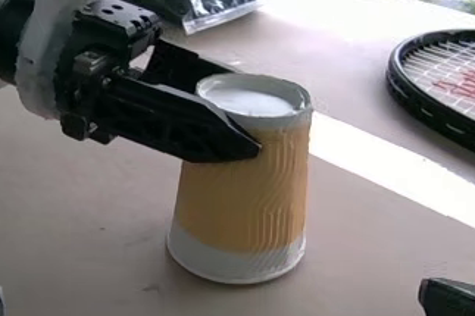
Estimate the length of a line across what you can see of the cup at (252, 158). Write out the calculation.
Physical size: about 10.1 cm
Endpoints: (228, 284), (268, 77)
Size in the image = sqrt((268 - 228)^2 + (284 - 77)^2) = 211 px
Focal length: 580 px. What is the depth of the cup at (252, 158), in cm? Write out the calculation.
Depth = focal length * physical size / size in the image = 580 * 10.1 / 211 = 27.8 cm
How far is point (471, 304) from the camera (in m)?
0.084
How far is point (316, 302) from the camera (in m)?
0.280
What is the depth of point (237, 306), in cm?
27.5
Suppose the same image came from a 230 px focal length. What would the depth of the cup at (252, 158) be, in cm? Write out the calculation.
Depth = focal length * physical size / size in the image = 230 * 10.1 / 211 = 11.0 cm
